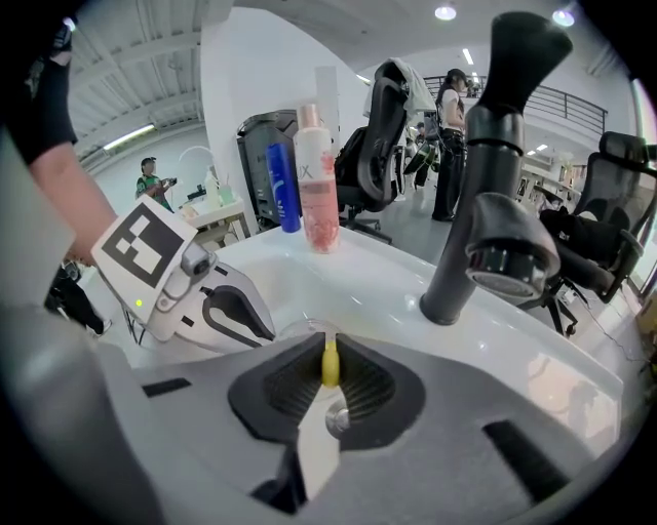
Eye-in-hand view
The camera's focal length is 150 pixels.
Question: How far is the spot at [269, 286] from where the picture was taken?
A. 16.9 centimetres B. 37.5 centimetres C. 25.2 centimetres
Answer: C

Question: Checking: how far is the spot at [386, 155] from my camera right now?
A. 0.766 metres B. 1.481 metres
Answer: A

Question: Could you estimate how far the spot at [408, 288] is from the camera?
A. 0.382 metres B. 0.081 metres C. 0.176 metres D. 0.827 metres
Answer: C

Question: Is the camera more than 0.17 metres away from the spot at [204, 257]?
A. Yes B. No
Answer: B

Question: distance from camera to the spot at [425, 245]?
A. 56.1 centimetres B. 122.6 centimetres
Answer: B

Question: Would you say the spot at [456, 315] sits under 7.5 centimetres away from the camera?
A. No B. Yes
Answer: A

